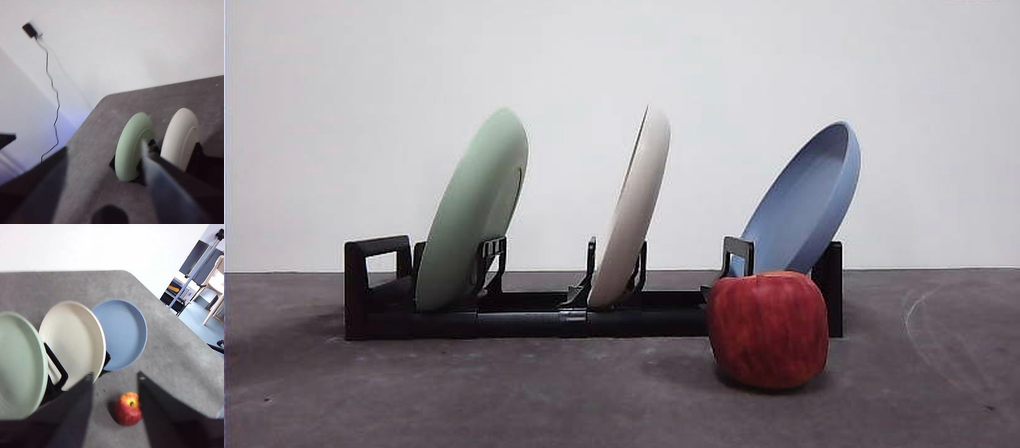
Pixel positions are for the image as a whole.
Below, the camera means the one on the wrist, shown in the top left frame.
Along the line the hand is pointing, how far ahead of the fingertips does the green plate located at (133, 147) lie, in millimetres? Approx. 338 millimetres.
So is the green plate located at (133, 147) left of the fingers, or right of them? Right.
